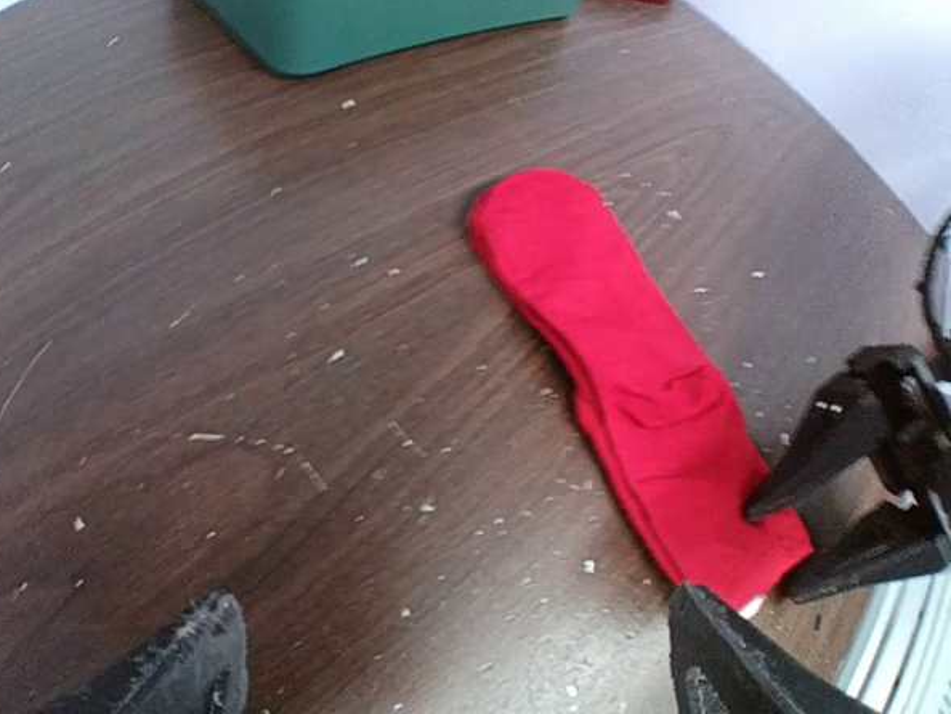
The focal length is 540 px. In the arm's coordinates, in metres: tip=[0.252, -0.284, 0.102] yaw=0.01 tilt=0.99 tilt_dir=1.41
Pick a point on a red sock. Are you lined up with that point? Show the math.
Red sock: pixel (659, 416)
Where the gripper would land if lowered vertically: (394, 625)
Gap right in the picture ≈ 0.112 m
Gap up in the picture ≈ 0.085 m
Picture right, in the arm's axes = (cos(yaw), sin(yaw)) = (cos(0.01), sin(0.01)) = (1.000, 0.010)
Picture up, in the arm's axes = (-sin(yaw), cos(yaw)) = (-0.010, 1.000)
Move = gap right × picture right + gap up × picture up = 0.112 × (1.000, 0.010) + 0.085 × (-0.010, 1.000) = (0.111, 0.086) m
Goal = tip + move = (0.252, -0.284) + (0.111, 0.086) = (0.363, -0.198) m
Distance to move = √(0.111² + 0.086²) = 0.140 m
Lined up (within 0.02 m)? 0.140 ≥ 0.02, so no
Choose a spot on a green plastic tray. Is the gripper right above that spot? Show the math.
Green plastic tray: pixel (311, 8)
Where the gripper would land if lowered vertically: (394, 625)
Gap right in the picture ≈ -0.071 m
Gap up in the picture ≈ 0.270 m
Picture right, in the arm's axes = (cos(yaw), sin(yaw)) = (cos(0.01), sin(0.01)) = (1.000, 0.010)
Picture up, in the arm's axes = (-sin(yaw), cos(yaw)) = (-0.010, 1.000)
Move = gap right × picture right + gap up × picture up = -0.071 × (1.000, 0.010) + 0.270 × (-0.010, 1.000) = (-0.074, 0.269) m
Goal = tip + move = (0.252, -0.284) + (-0.074, 0.269) = (0.178, -0.015) m
Distance to move = √((-0.074)² + 0.269²) = 0.279 m
Lined up (within 0.02 m)? 0.279 ≥ 0.02, so no
